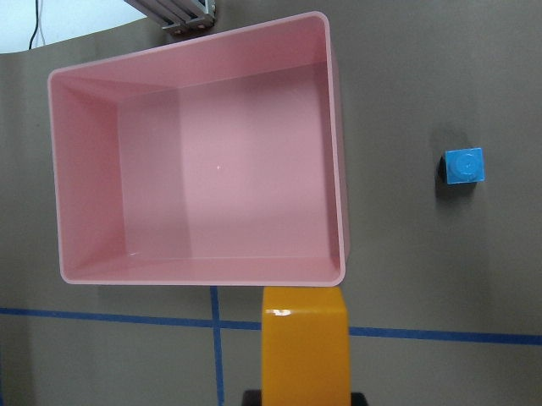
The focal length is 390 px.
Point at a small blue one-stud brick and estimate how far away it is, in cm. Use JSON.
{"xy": [463, 162], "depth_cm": 34.7}
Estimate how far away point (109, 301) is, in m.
0.550
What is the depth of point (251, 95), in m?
0.470
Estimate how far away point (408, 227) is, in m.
0.416
